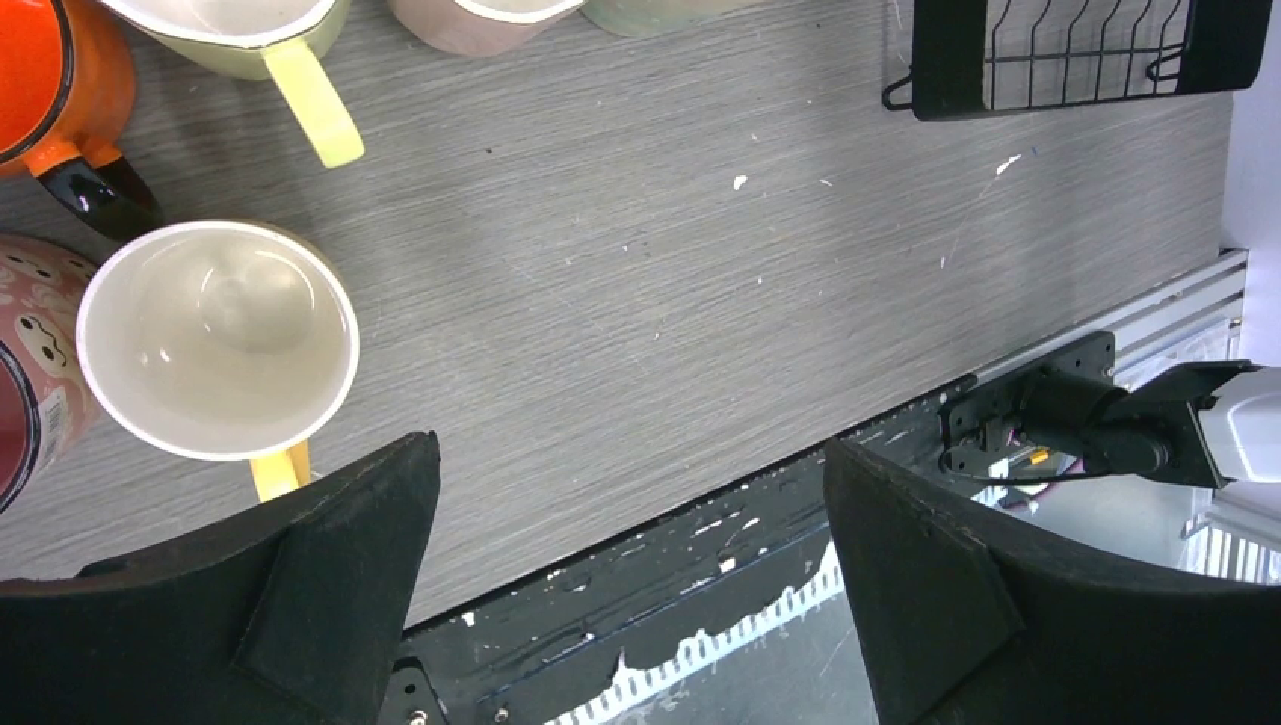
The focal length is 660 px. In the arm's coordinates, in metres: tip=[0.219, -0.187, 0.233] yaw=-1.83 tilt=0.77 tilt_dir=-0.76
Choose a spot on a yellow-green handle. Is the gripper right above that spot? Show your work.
Yellow-green handle: pixel (281, 468)
Where the gripper would land: (458, 320)
Offset right in the image ≈ -0.081 m
Offset up in the image ≈ -0.036 m
Image right, in the arm's axes = (cos(yaw), sin(yaw)) = (cos(-1.83), sin(-1.83)) = (-0.256, -0.967)
Image up, in the arm's axes = (-sin(yaw), cos(yaw)) = (0.967, -0.256)
Move = offset right × image right + offset up × image up = -0.081 × (-0.256, -0.967) + (-0.036) × (0.967, -0.256) = (-0.014, 0.088) m
Goal = tip + move = (0.219, -0.187) + (-0.014, 0.088) = (0.205, -0.099) m
Distance to move = √((-0.014)² + 0.088²) = 0.089 m
Lined up (within 0.02 m)? 0.089 ≥ 0.02, so no
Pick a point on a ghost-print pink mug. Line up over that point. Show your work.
Ghost-print pink mug: pixel (46, 401)
Where the gripper would land: (458, 320)
Offset right in the image ≈ -0.138 m
Offset up in the image ≈ -0.001 m
Image right, in the arm's axes = (cos(yaw), sin(yaw)) = (cos(-1.83), sin(-1.83)) = (-0.256, -0.967)
Image up, in the arm's axes = (-sin(yaw), cos(yaw)) = (0.967, -0.256)
Move = offset right × image right + offset up × image up = -0.138 × (-0.256, -0.967) + (-0.001) × (0.967, -0.256) = (0.034, 0.134) m
Goal = tip + move = (0.219, -0.187) + (0.034, 0.134) = (0.253, -0.053) m
Distance to move = √(0.034² + 0.134²) = 0.138 m
Lined up to begin with (within 0.02 m)? 0.138 ≥ 0.02, so no
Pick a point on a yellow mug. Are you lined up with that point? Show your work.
Yellow mug: pixel (215, 320)
Where the gripper would land: (458, 320)
Offset right in the image ≈ -0.109 m
Offset up in the image ≈ 0.007 m
Image right, in the arm's axes = (cos(yaw), sin(yaw)) = (cos(-1.83), sin(-1.83)) = (-0.256, -0.967)
Image up, in the arm's axes = (-sin(yaw), cos(yaw)) = (0.967, -0.256)
Move = offset right × image right + offset up × image up = -0.109 × (-0.256, -0.967) + 0.007 × (0.967, -0.256) = (0.035, 0.104) m
Goal = tip + move = (0.219, -0.187) + (0.035, 0.104) = (0.254, -0.083) m
Distance to move = √(0.035² + 0.104²) = 0.110 m
Lined up (within 0.02 m)? 0.110 ≥ 0.02, so no
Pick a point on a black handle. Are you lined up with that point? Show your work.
Black handle: pixel (104, 192)
Where the gripper would land: (458, 320)
Offset right in the image ≈ -0.126 m
Offset up in the image ≈ 0.061 m
Image right, in the arm's axes = (cos(yaw), sin(yaw)) = (cos(-1.83), sin(-1.83)) = (-0.256, -0.967)
Image up, in the arm's axes = (-sin(yaw), cos(yaw)) = (0.967, -0.256)
Move = offset right × image right + offset up × image up = -0.126 × (-0.256, -0.967) + 0.061 × (0.967, -0.256) = (0.091, 0.106) m
Goal = tip + move = (0.219, -0.187) + (0.091, 0.106) = (0.310, -0.081) m
Distance to move = √(0.091² + 0.106²) = 0.140 m
Lined up (within 0.02 m)? 0.140 ≥ 0.02, so no
